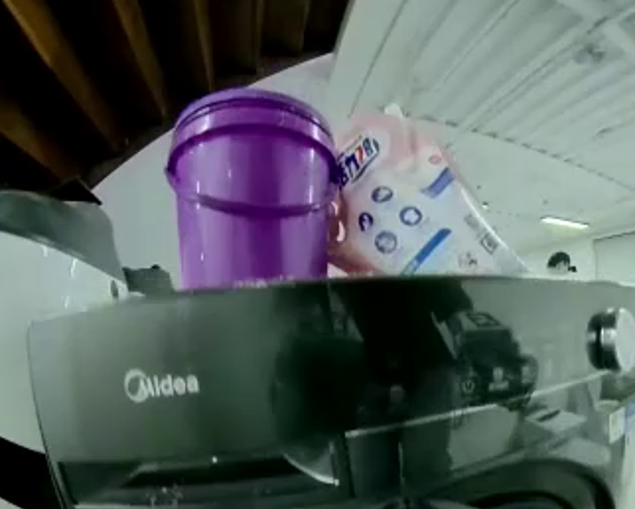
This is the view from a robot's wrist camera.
the control panel @ [338, 367] camera range	158 mm.
pixel of the tape	No tape in this image.
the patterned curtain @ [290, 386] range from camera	Can't see any patterned curtain.
pixel [137, 354] camera distance	158 mm.
